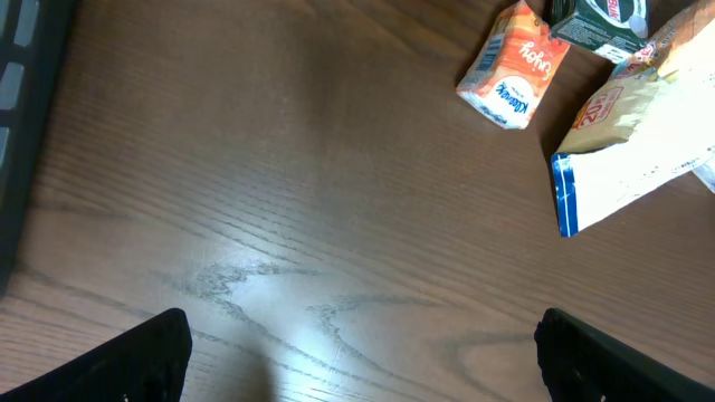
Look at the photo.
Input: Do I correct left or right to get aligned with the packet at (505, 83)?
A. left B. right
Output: B. right
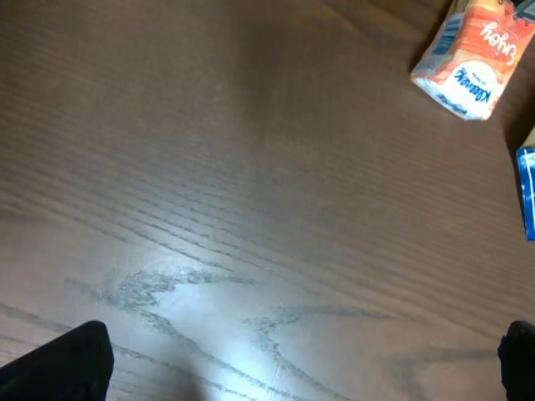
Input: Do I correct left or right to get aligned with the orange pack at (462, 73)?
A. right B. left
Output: A. right
